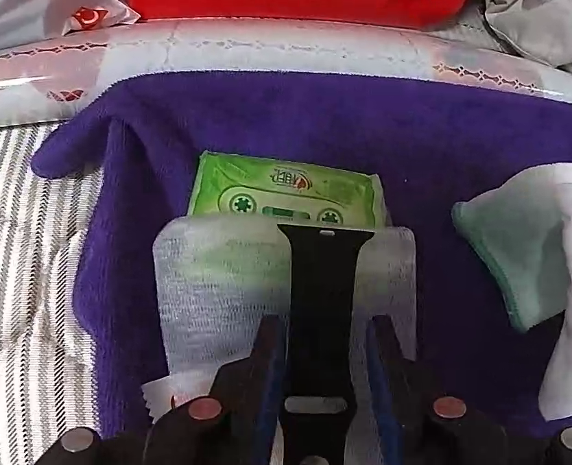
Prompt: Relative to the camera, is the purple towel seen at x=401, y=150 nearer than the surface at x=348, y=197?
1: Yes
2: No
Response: 2

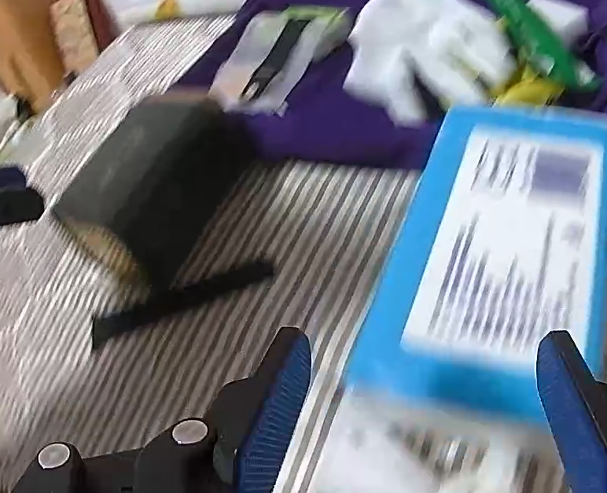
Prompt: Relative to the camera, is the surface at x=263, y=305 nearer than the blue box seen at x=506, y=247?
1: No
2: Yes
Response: 1

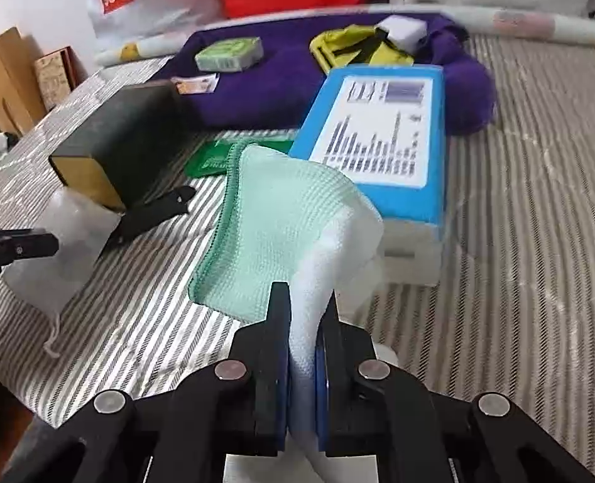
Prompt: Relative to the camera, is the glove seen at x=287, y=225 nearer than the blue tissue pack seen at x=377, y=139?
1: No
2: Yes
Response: 2

